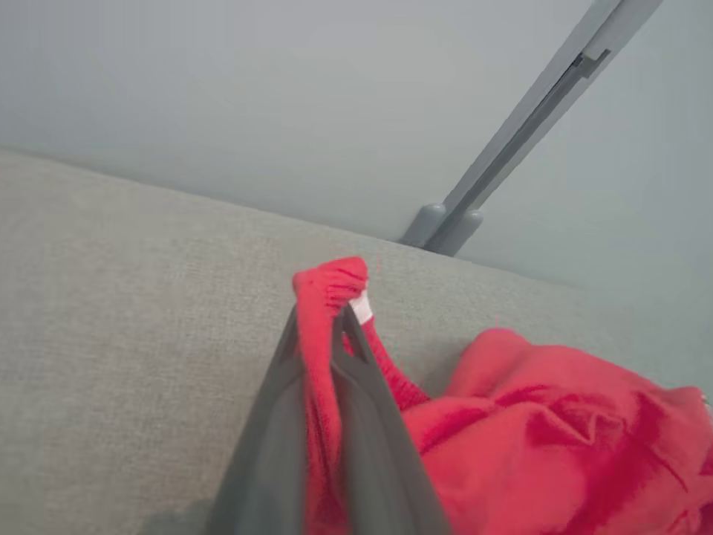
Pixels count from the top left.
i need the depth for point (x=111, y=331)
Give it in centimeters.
15.6 cm
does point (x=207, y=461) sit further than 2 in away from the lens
yes
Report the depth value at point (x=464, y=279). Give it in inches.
11.0 in
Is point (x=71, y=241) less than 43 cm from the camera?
yes
